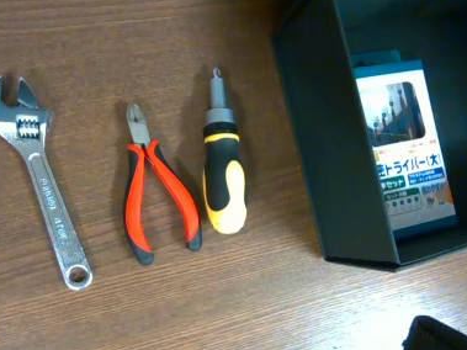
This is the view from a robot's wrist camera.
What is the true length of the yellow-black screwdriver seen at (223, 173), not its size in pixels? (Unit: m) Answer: 0.118 meters
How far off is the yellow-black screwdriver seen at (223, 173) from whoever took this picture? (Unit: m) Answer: 0.268 meters
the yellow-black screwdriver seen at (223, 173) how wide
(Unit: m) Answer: 0.022 meters
